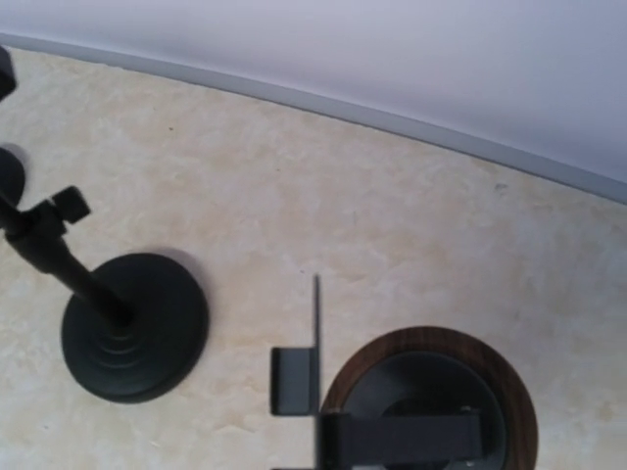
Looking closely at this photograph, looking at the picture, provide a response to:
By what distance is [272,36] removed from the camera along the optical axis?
0.422 m

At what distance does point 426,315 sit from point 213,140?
0.771 ft

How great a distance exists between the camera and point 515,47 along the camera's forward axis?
0.331 metres

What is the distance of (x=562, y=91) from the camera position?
0.343m

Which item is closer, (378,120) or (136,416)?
(136,416)

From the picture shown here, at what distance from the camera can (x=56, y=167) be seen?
43.5 cm

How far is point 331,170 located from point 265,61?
136 mm

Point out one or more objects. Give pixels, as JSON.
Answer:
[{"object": "thin back plate", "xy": [315, 332]}]

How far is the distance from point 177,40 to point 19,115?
188 millimetres

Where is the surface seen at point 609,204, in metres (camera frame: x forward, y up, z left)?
(0.366, 0.026, -0.243)

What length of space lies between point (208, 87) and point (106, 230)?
0.559ft

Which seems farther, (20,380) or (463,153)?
(463,153)

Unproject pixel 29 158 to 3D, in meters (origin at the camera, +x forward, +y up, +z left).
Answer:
(0.446, 0.076, 0.271)

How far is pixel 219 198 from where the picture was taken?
401 millimetres

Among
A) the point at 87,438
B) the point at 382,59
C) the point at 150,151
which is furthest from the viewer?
the point at 150,151

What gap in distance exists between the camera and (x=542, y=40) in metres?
0.316

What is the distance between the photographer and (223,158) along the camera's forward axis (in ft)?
1.380

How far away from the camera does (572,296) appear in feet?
1.097
